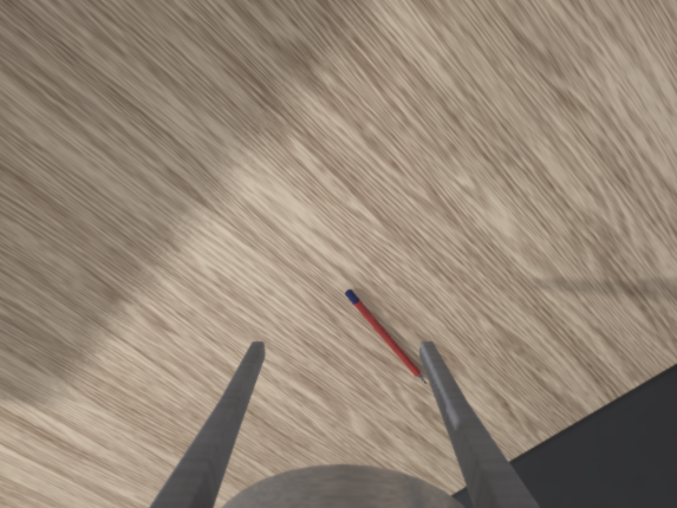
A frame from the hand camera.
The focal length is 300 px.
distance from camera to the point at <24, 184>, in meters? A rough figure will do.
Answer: The point at <24, 184> sits about 0.25 meters away.
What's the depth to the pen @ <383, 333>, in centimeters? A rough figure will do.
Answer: Roughly 29 centimeters.
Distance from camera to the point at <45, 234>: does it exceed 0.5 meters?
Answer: No.
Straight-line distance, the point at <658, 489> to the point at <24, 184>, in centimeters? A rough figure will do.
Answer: Close to 87 centimeters.
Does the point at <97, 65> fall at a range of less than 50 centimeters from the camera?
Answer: Yes.
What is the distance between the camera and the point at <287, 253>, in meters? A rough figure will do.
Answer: Close to 0.27 meters.
